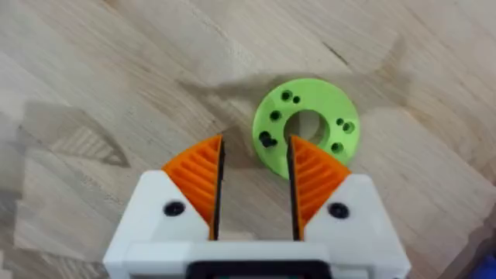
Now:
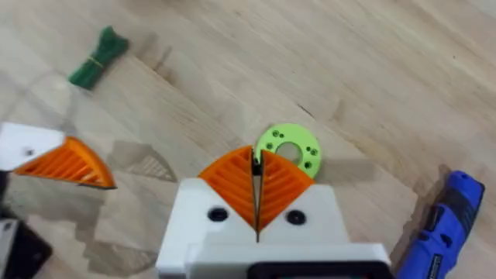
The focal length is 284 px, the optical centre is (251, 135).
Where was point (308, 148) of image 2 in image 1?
[338, 121]
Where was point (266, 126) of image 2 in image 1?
[270, 81]
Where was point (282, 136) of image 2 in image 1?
[297, 100]
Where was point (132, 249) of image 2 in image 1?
[72, 260]
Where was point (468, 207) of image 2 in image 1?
out of view
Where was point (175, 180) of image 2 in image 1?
[126, 164]
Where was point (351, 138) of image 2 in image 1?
[408, 102]
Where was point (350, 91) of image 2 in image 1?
[416, 21]
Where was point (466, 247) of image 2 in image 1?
out of view
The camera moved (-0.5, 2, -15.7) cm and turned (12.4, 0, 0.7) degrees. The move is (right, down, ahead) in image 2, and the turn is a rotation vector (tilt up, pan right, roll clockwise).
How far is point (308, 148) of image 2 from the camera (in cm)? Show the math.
Same point in image 1: (338, 121)
Lens distortion: small
With the camera's turn undone = (338, 121) rotated by (-12.4, 0, -0.7) degrees = (339, 182)
Shift in y = 182 - 148 = 34 px
Pixels from centre = 182 - 135 = 47 px
Depth = (focal length * move down - pixels from centre * move ahead) / shift = (284 * 2 - 47 * (-15.7)) / 34 = (568 - (-737.9)) / 34 = 1305.9 / 34 = 38.4 cm
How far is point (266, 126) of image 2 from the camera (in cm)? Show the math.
Same point in image 1: (270, 81)
Lens distortion: small
With the camera's turn undone = (270, 81) rotated by (-12.4, 0, -0.7) degrees = (269, 143)
Shift in y = 143 - 126 = 17 px
Pixels from centre = 143 - 135 = 8 px
Depth = (focal length * move down - pixels from centre * move ahead) / shift = (284 * 2 - 8 * (-15.7)) / 17 = (568 - (-125.6)) / 17 = 693.6 / 17 = 40.8 cm
